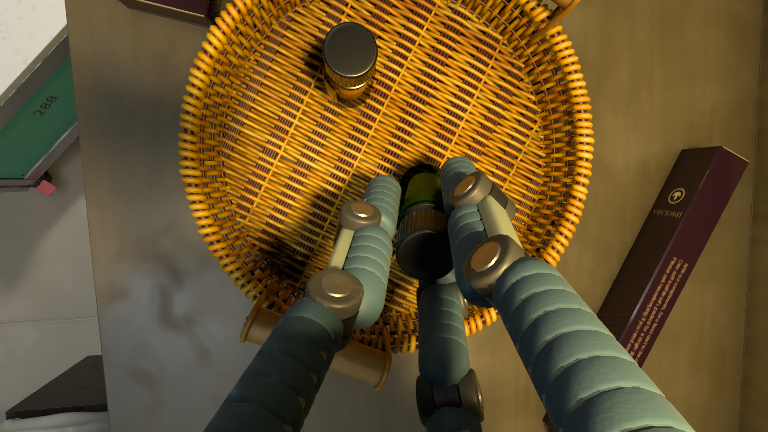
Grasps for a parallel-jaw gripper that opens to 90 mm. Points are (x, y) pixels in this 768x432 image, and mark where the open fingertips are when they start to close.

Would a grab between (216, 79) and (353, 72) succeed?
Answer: No

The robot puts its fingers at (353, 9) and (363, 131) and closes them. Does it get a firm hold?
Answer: Yes

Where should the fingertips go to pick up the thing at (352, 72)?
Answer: [[303, 69], [395, 76]]

